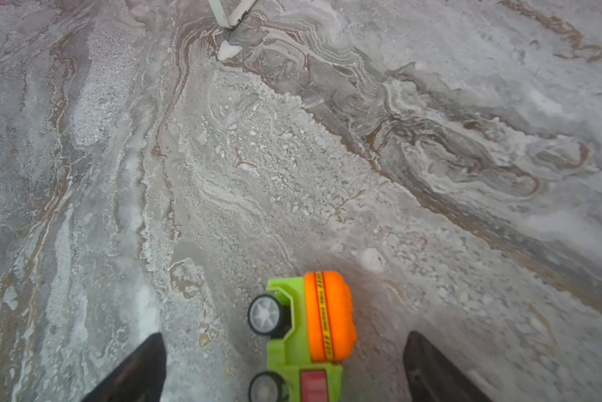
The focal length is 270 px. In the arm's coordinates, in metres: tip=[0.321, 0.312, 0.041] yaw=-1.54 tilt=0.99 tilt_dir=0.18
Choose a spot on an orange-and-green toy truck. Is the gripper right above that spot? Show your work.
Orange-and-green toy truck: pixel (300, 313)
Where the gripper would land: (282, 349)
Gap right in the picture ~ 0.006 m
Gap up in the picture ~ 0.011 m
Picture right, in the arm's axes = (cos(yaw), sin(yaw)) = (cos(-1.54), sin(-1.54)) = (0.031, -1.000)
Picture up, in the arm's axes = (-sin(yaw), cos(yaw)) = (1.000, 0.031)
Move = gap right * picture right + gap up * picture up = 0.006 * (0.031, -1.000) + 0.011 * (1.000, 0.031) = (0.011, -0.006) m
New position = tip + move = (0.321, 0.312) + (0.011, -0.006) = (0.332, 0.306) m
Distance to move = sqrt(0.011**2 + (-0.006)**2) = 0.013 m
Lined up (within 0.02 m)? 0.013 < 0.02, so yes
